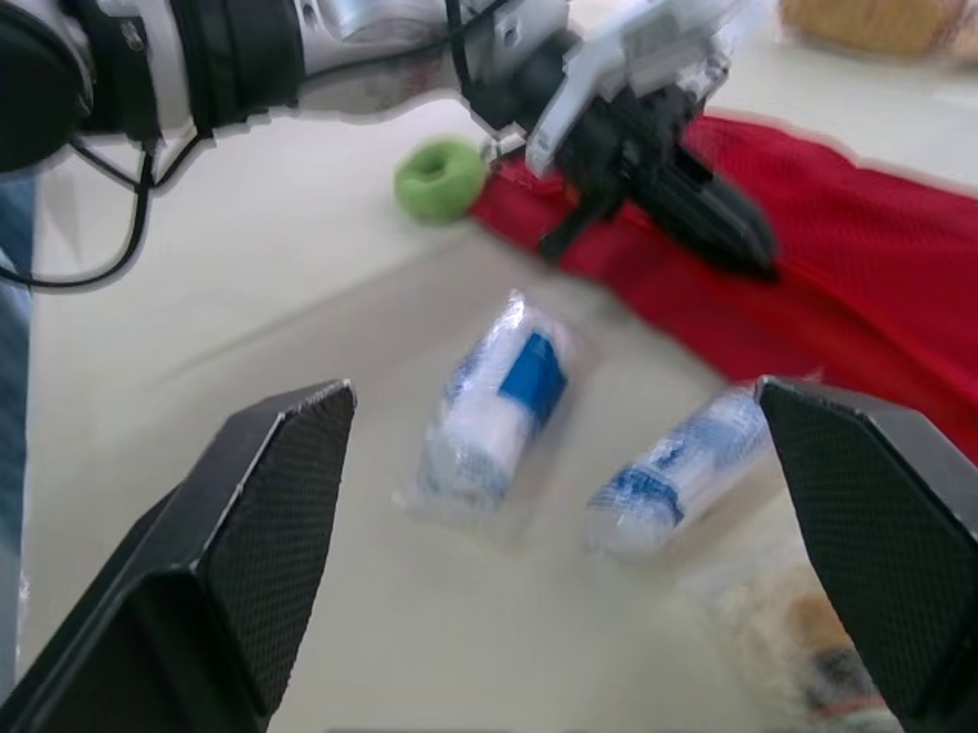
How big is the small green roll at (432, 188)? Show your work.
Physical size ≈ 6.0 cm
Edges: (412, 219), (465, 140)
Size in pixels = √((465 − 412)² + (219 − 140)²) = 95 px
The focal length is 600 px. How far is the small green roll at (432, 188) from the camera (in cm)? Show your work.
Depth = focal length × physical size ÷ size in pixels = 600 × 6.0 ÷ 95 = 37.9 cm
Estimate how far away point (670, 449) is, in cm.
19.6
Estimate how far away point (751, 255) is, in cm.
25.3
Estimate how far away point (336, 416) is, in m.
0.09
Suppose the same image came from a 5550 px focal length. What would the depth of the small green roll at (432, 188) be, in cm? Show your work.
Depth = focal length × physical size ÷ size in pixels = 5550 × 6.0 ÷ 95 = 350.5 cm
